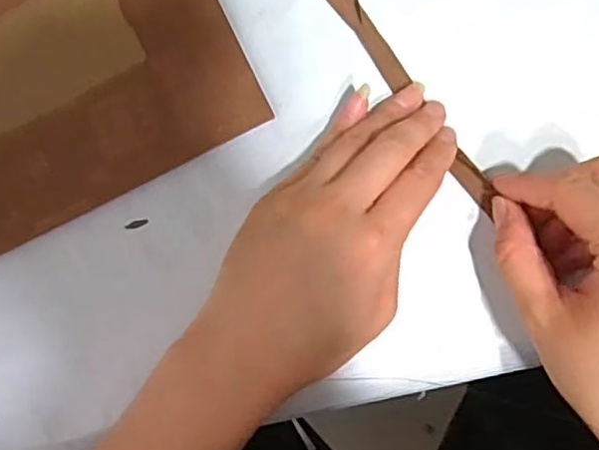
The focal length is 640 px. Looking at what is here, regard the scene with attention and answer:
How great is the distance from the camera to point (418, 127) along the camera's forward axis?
1.018 feet

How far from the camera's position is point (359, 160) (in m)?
0.292

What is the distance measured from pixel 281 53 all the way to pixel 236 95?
0.032 metres

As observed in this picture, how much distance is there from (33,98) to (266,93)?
12.9cm

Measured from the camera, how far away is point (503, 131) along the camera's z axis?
336 millimetres

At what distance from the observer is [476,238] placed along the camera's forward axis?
1.075 ft

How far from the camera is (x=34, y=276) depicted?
0.332 meters

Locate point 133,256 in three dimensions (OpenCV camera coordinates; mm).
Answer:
(-91, 17, 337)

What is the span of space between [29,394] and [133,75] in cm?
18.2

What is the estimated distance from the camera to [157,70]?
339mm

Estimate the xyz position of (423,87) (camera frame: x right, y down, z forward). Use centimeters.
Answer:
(5.9, -6.9, 33.4)

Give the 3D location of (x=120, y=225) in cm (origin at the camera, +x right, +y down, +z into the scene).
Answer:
(-9.8, 0.0, 33.6)

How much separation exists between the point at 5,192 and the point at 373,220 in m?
0.202

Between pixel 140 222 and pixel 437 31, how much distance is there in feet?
0.597

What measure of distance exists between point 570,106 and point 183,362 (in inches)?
8.84

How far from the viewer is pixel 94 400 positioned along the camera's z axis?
33.5cm

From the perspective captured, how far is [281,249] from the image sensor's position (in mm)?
280

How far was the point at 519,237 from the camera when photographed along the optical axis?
11.87 inches
